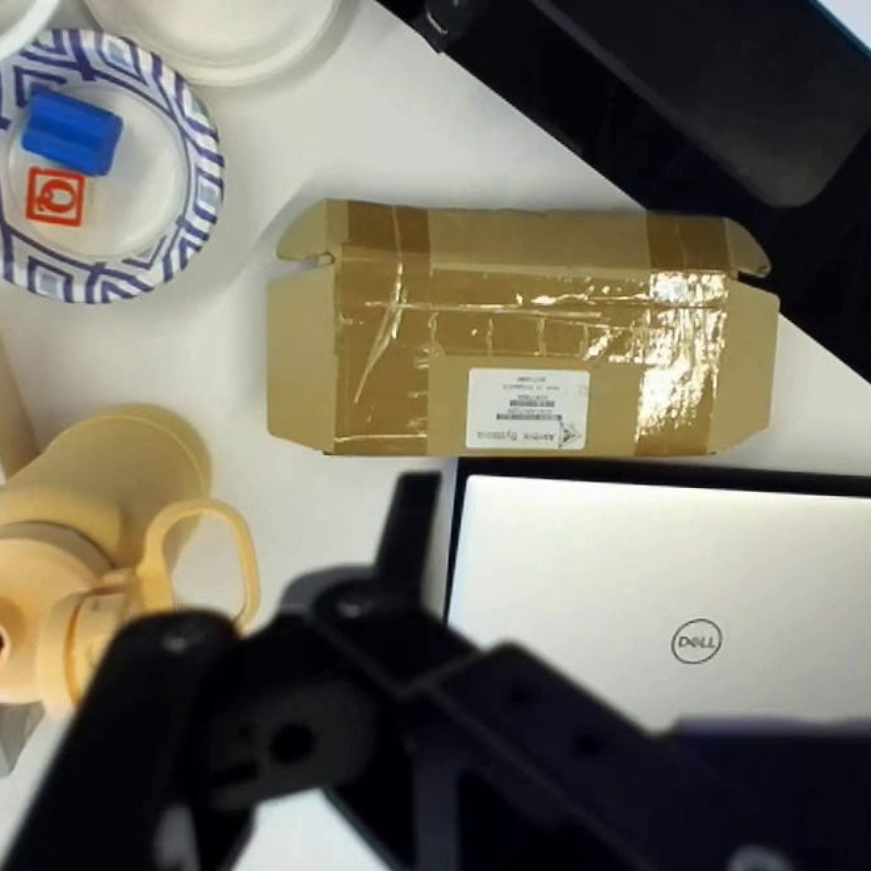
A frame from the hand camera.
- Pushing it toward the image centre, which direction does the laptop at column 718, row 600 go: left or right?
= left
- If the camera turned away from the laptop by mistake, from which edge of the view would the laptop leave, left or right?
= right
